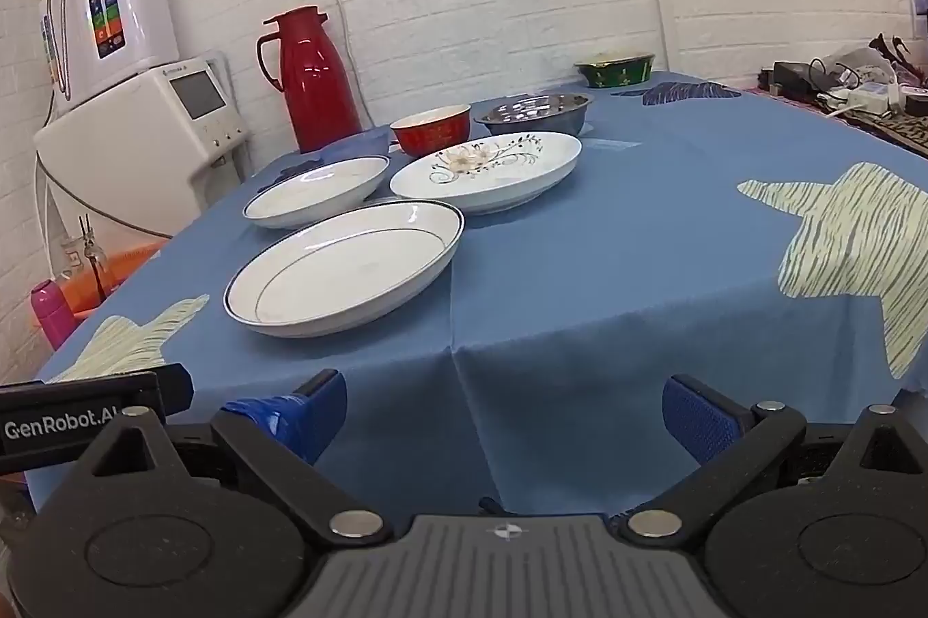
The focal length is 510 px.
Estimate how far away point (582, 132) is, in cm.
62.8
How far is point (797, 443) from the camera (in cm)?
7.4
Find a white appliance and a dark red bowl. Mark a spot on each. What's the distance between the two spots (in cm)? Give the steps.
White appliance: at (147, 152), depth ≈ 79.2 cm
Dark red bowl: at (432, 131), depth ≈ 60.2 cm
Difference in the image plane ≈ 61.0 cm
Depth difference = 79.2 - 60.2 = 19.0 cm
Straight-line distance = √(difference in the image plane² + depth difference²) = √(61.0² + 19.0²) = 63.9 cm
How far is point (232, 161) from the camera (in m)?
1.030
